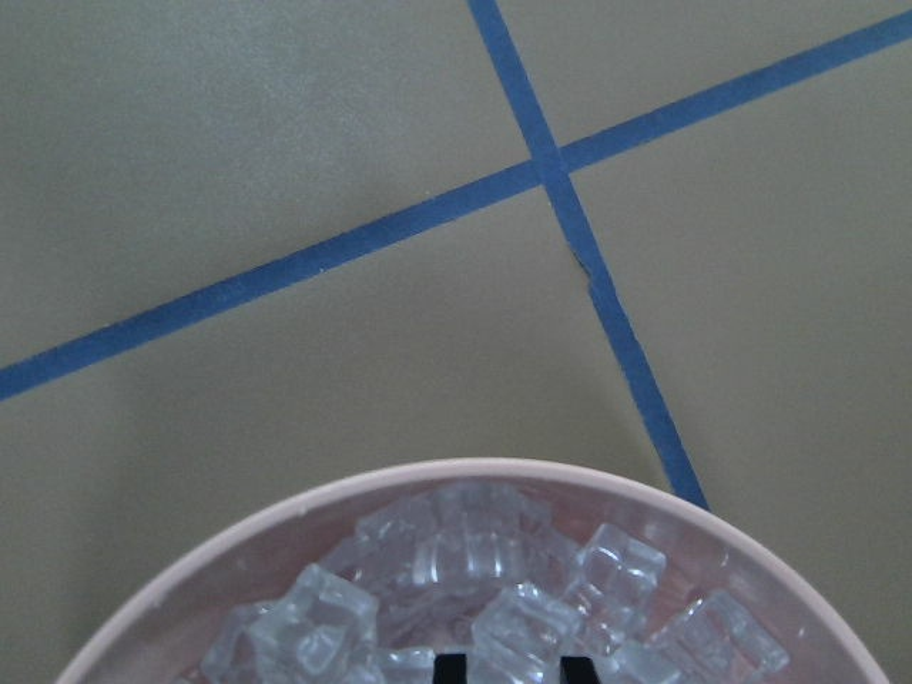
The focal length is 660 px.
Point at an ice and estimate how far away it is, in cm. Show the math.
Pixel: (619, 569)
Edge pixels: (573, 579), (647, 606)
Apparent size = √((647 - 573)² + (606 - 579)²) = 79 px
Actual size ≈ 2.0 cm
Depth = focal length · actual size / apparent size = 660 · 2.0 / 79 = 16.7 cm
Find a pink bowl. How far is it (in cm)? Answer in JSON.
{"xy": [160, 634], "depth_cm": 14.3}
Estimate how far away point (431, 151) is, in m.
0.23
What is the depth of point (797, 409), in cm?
23.9
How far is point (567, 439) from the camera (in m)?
0.23
